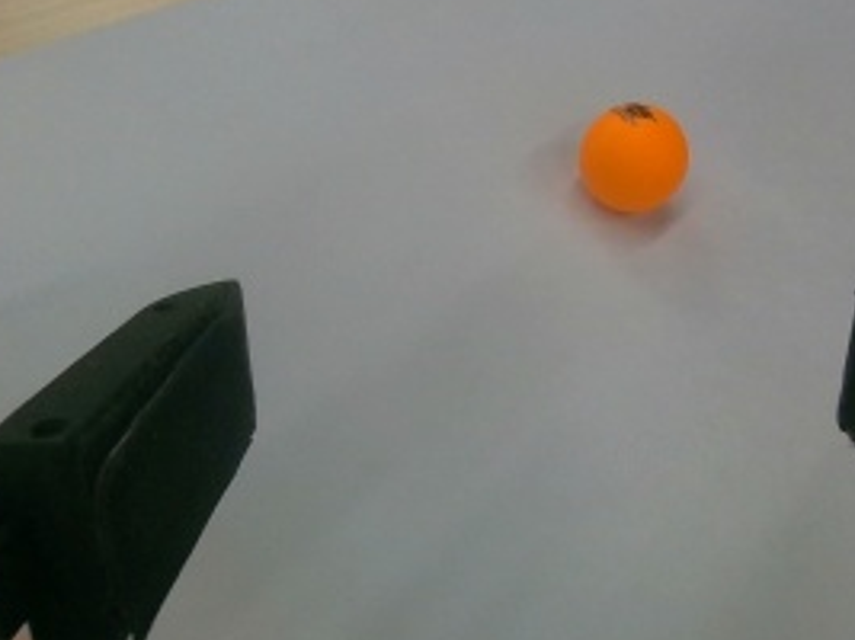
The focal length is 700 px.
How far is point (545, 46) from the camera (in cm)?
33.0
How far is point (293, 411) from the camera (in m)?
0.20
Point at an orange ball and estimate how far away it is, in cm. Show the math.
Location: (635, 148)
Edge pixels: (634, 104), (634, 212)
Apparent size = 212 - 104 = 108 px
Actual size: about 3.9 cm
Distance from the camera = focal length * actual size / apparent size = 700 * 3.9 / 108 = 25.3 cm
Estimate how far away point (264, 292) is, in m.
0.23
